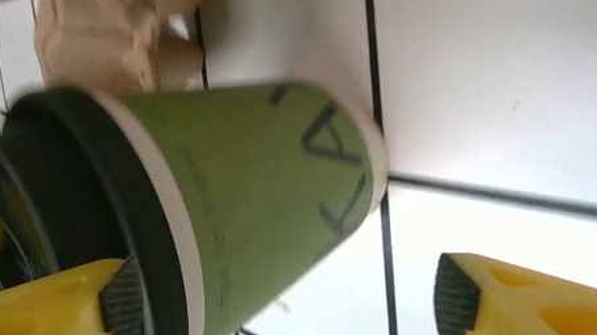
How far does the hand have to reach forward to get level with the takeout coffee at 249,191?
4.0 cm from the fingertips.
